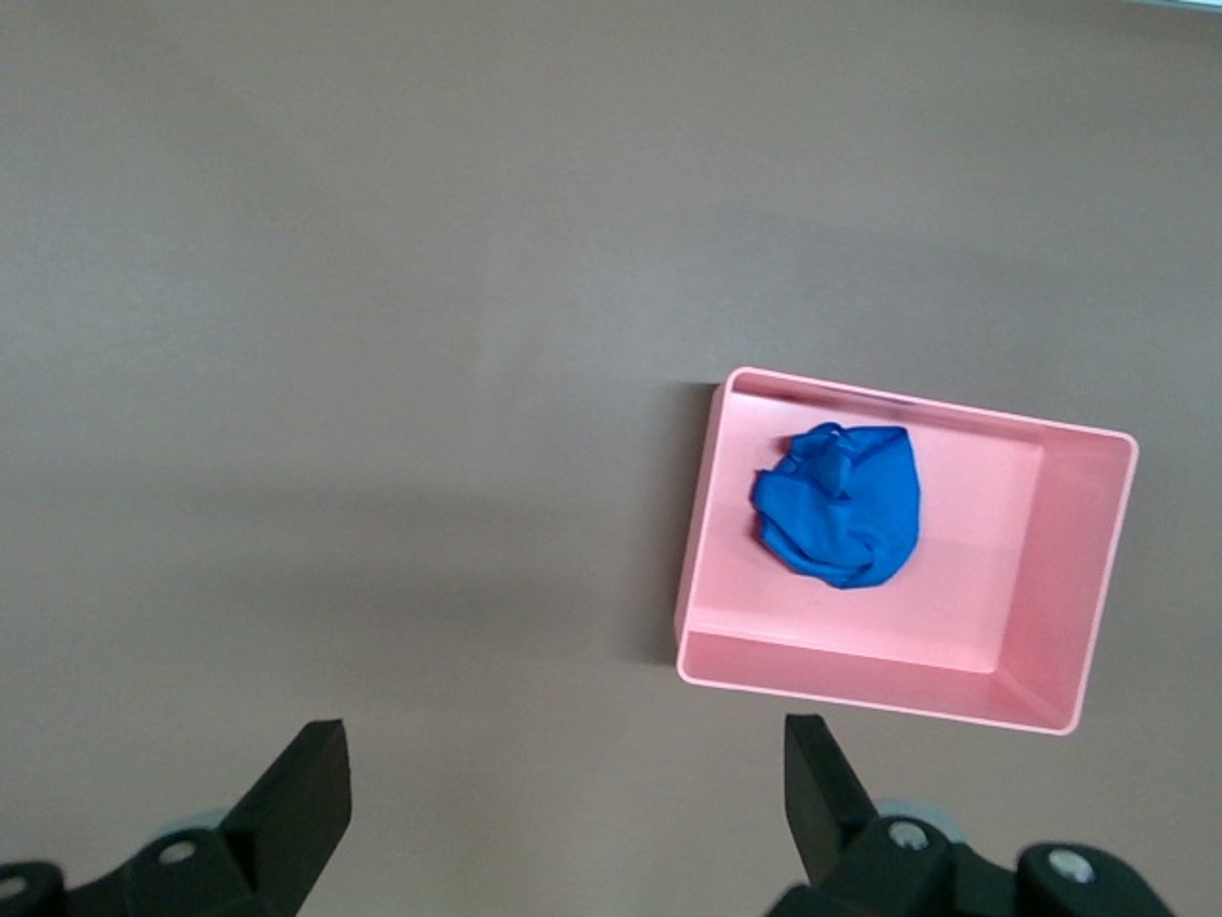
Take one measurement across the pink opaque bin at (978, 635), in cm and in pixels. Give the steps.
True span ≈ 33.1 cm
Endpoints: (693, 520), (1103, 592)
Span in pixels = sqrt((1103 - 693)^2 + (592 - 520)^2) = 416 px
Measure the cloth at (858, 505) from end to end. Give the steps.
True span ≈ 14.3 cm
Endpoints: (755, 505), (919, 505)
Span in pixels = 919 - 755 = 164 px
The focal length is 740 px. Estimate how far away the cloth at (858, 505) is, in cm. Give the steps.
Depth = focal length * true span / span in pixels = 740 * 14.3 / 164 = 64.5 cm
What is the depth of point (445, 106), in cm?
61.2
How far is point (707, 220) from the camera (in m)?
0.630
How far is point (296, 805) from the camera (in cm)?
12.6
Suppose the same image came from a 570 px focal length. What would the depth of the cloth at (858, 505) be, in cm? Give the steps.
Depth = focal length * true span / span in pixels = 570 * 14.3 / 164 = 49.7 cm
